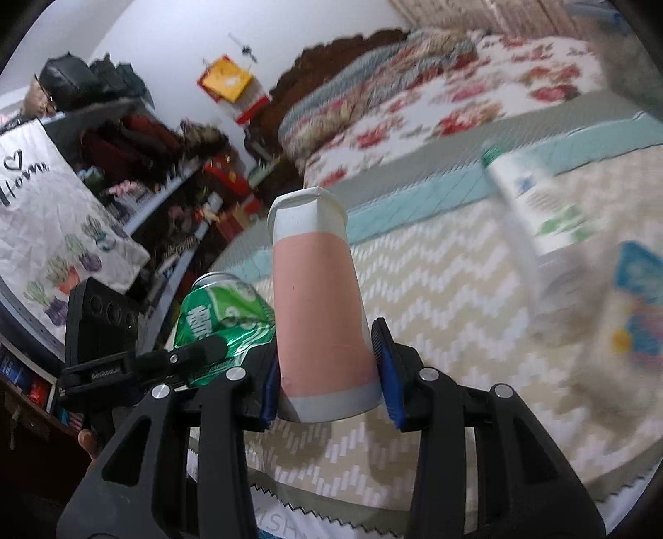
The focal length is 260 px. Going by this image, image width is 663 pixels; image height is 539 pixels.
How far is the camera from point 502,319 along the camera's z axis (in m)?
0.152

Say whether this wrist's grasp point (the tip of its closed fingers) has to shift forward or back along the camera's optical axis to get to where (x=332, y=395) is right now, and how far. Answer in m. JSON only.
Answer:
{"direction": "back", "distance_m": 0.056}

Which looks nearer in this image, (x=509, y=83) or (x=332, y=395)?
(x=332, y=395)

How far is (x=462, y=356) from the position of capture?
155 millimetres

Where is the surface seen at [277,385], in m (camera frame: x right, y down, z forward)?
(-0.018, 0.039, 0.077)

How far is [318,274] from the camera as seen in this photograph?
9.0cm

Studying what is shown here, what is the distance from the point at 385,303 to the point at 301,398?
17.0 centimetres

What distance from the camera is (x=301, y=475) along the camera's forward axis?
15.6 cm

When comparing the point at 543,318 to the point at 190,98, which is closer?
the point at 543,318

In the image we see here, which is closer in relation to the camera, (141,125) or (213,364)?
(213,364)

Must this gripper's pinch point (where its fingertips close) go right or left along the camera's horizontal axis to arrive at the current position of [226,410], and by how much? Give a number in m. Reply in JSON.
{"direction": "left", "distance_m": 0.029}

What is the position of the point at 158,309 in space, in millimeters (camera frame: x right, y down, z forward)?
(-827, 205, 1015)

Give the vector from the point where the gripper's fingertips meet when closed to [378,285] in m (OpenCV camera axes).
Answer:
(0.047, -0.017, 0.124)

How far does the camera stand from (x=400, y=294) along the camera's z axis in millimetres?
228

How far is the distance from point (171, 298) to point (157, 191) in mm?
870

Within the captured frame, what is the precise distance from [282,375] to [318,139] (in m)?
1.386

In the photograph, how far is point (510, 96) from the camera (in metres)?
0.461

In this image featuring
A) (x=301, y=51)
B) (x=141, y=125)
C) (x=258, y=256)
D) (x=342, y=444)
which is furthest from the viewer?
(x=301, y=51)

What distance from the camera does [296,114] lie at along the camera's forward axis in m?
1.752

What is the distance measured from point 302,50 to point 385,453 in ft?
8.395

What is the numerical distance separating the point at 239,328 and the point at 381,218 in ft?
0.784

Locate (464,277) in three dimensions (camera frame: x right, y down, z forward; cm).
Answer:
(11.4, 1.0, 19.6)

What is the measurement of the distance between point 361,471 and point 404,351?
0.413ft

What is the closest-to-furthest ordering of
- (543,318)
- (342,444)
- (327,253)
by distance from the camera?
(327,253), (543,318), (342,444)

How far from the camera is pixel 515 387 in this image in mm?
116

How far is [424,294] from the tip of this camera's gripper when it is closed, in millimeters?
116

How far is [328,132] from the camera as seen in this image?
49.17 inches
